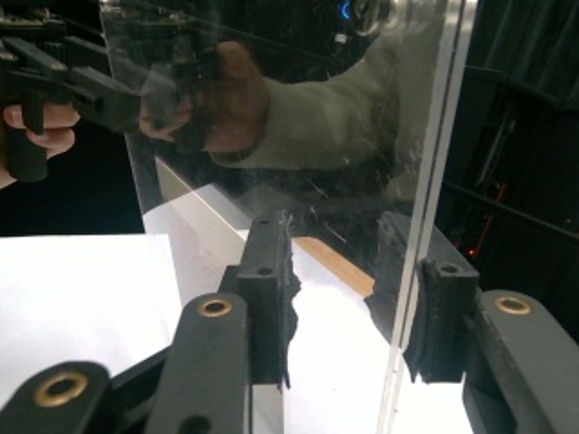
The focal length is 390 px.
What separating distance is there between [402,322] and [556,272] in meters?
1.856

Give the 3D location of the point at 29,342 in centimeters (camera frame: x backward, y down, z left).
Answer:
(-37.3, 11.8, 24.2)

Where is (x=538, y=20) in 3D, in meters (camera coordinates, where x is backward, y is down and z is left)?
(-1.762, -0.908, -1.150)

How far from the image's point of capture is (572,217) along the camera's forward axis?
4.658 feet

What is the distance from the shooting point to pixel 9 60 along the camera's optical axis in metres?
0.203

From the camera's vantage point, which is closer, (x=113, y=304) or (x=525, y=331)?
(x=525, y=331)

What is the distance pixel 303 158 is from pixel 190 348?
68 millimetres

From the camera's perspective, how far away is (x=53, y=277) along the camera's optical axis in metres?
0.472

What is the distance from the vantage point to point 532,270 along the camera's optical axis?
5.451 ft

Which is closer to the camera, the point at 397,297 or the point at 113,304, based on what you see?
the point at 397,297

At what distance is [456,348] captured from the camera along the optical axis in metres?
0.079

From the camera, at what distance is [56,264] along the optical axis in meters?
0.497

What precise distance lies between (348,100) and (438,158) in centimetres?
2.8

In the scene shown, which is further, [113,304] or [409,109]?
[113,304]

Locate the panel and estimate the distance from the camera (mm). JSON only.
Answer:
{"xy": [301, 136], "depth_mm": 112}

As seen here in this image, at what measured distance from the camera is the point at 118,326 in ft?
1.383

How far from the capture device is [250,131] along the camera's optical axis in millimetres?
147

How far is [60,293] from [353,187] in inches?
18.05
